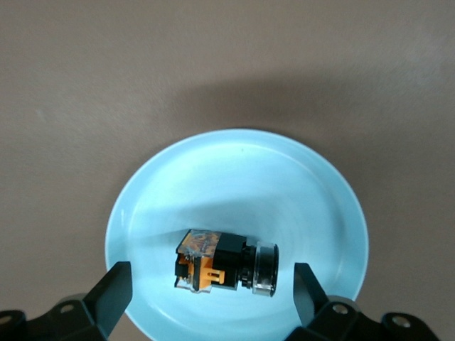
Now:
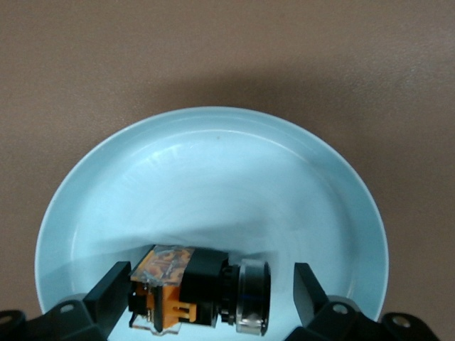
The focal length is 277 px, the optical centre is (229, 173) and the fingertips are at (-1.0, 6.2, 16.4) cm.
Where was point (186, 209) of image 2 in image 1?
[215, 203]
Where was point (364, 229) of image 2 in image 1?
[351, 223]
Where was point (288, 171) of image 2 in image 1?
[295, 177]
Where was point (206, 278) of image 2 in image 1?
[231, 253]
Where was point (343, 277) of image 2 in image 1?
[335, 257]
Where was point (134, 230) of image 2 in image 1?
[175, 217]
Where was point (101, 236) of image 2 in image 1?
[150, 221]
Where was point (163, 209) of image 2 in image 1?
[198, 202]
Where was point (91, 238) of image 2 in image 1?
[143, 222]
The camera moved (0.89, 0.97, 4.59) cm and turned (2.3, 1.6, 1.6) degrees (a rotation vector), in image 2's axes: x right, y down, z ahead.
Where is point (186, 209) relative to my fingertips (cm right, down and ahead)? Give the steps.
Same point in image 1: (215, 203)
Lens distortion: small
Without the rotation = (215, 203) rotated by (-2.3, -1.6, -1.6) degrees = (208, 215)
Disparity in x = 208 − 186 = 22 px
Pixels from centre = 208 − 229 = -21 px
Depth = (focal length × move right − pixels from centre × move ahead) / disparity = (277 × 0.89 − (-21) × 4.59) / 22 = (246.53 − (-96.39)) / 22 = 342.92 / 22 = 15.6 cm
Right of the camera = (x − centre x) × depth / focal length = (186 − 229) × 15.6 / 277 = -2.4 cm
Down from the camera = (y − centre y) × depth / focal length = (209 − 173) × 15.6 / 277 = 2.0 cm
Offset = (right, down, depth) − fingertips = (-2.4, 2.0, 15.6) − (-1.0, 6.2, 16.4) = (-1.4, -4.2, -0.8) cm
Would the fingertips close on that exact spot? no
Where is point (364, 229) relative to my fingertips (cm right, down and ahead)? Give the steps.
Same point in image 1: (351, 223)
Lens distortion: small
Without the rotation = (351, 223) rotated by (-2.3, -1.6, -1.6) degrees = (344, 231)
Disparity in x = 344 − 364 = -20 px
Pixels from centre = 344 − 229 = 115 px
Depth = (focal length × move right − pixels from centre × move ahead) / disparity = (277 × 0.89 − 115 × 4.59) / (-20) = (246.53 − 527.85) / (-20) = -281.32 / (-20) = 14.1 cm
Right of the camera = (x − centre x) × depth / focal length = (364 − 229) × 14.1 / 277 = 6.9 cm
Down from the camera = (y − centre y) × depth / focal length = (229 − 173) × 14.1 / 277 = 2.9 cm
Offset = (right, down, depth) − fingertips = (6.9, 2.9, 14.1) − (-1.0, 6.2, 16.4) = (7.9, -3.3, -2.3) cm
Would the fingertips close on that exact spot? no
